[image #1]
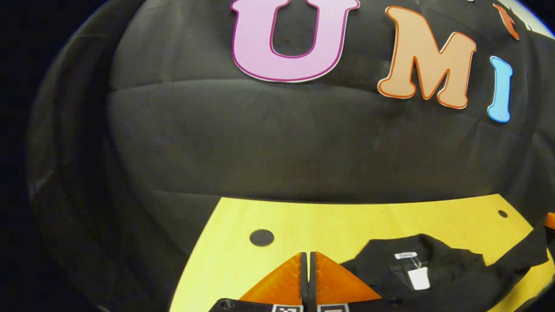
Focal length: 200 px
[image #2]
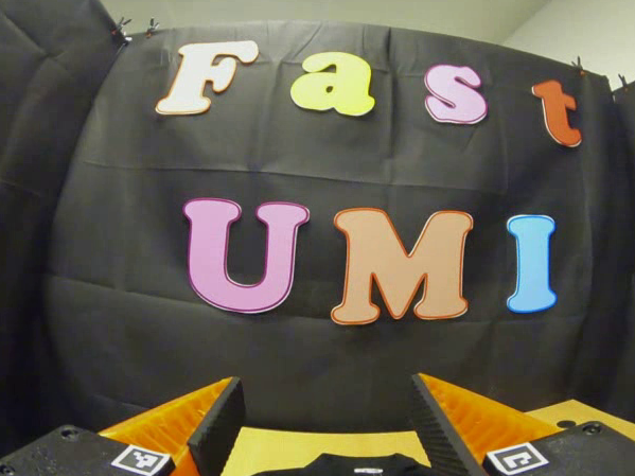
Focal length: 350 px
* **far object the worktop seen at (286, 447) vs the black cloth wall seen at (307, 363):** the black cloth wall
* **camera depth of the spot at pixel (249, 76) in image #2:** 0.83 m
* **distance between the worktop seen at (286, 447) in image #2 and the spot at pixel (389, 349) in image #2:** 0.34 m
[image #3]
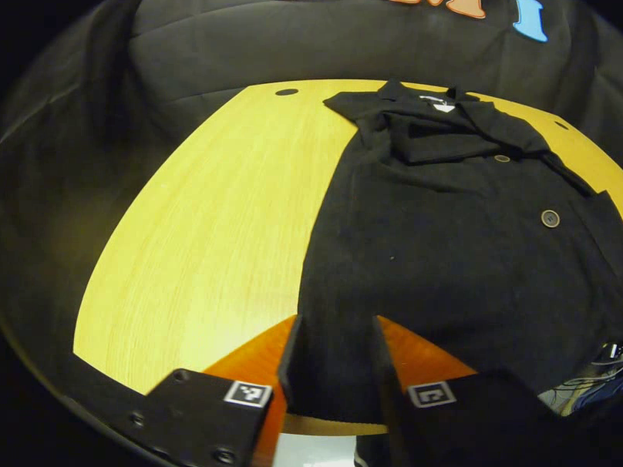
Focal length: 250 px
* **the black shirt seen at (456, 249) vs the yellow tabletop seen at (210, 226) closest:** the black shirt
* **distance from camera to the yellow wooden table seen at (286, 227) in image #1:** 0.38 m
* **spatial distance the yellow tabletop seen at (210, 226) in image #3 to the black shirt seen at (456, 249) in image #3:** 0.19 m
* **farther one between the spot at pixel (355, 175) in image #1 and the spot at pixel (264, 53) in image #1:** the spot at pixel (355, 175) in image #1
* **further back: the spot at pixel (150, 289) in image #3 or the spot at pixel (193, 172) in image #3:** the spot at pixel (193, 172) in image #3
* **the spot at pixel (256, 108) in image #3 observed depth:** 0.39 m
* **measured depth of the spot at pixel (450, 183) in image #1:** 0.44 m
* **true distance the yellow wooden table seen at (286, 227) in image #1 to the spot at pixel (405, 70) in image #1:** 0.50 m
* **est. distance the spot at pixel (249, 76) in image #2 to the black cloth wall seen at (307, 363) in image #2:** 0.86 m
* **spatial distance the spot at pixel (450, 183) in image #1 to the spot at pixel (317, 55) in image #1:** 0.60 m
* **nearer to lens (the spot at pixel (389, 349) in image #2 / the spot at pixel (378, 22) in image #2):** the spot at pixel (389, 349) in image #2
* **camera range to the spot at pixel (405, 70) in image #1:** 0.34 m
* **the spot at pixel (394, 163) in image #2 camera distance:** 0.77 m
